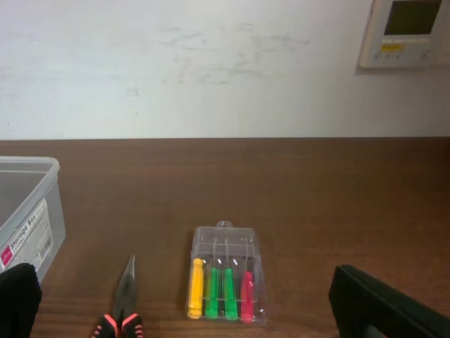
**Question:** How wide does the container located at (227, 286) measure? No need to be exact.
**Answer:** 74 mm wide.

**Question:** What is the Euclidean distance between the pliers located at (123, 323) and the container located at (227, 286)? No need to be exact.
**Answer:** Around 104 mm.

